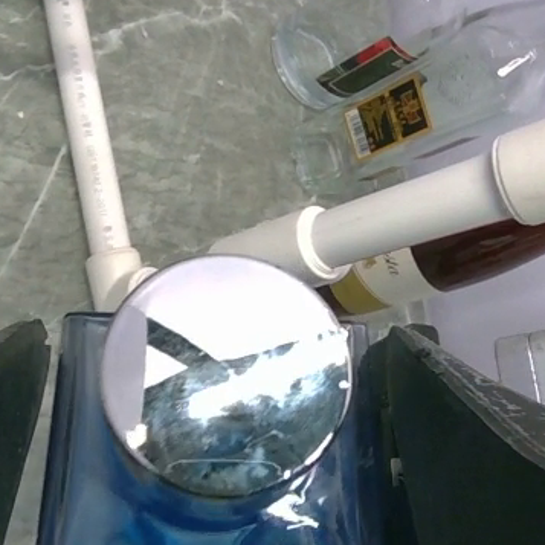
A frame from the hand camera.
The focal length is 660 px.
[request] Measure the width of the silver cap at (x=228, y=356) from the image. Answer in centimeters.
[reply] About 3.5 cm.
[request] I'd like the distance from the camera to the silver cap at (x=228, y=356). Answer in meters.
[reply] I'd estimate 0.092 m.
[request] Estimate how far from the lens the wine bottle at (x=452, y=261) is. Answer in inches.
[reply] Looks like 18.5 in.
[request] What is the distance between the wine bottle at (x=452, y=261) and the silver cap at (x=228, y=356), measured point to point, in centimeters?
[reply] It's about 40.9 cm.
